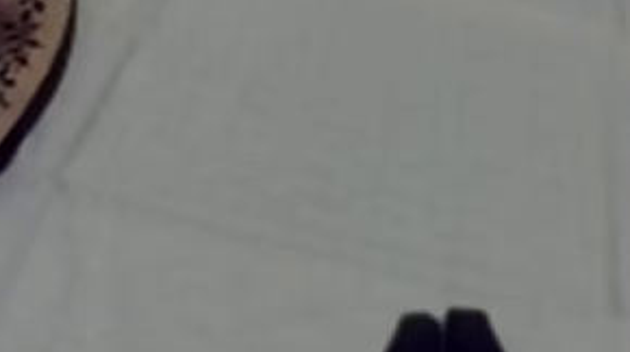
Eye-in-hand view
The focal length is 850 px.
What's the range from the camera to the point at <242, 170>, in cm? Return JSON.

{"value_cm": 34}

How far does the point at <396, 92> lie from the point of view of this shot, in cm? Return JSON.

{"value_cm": 37}

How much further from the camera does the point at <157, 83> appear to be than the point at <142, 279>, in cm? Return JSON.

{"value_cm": 6}

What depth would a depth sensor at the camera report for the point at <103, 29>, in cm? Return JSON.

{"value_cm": 38}

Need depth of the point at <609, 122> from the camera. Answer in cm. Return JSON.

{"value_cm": 38}

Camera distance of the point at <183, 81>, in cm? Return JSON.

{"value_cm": 36}

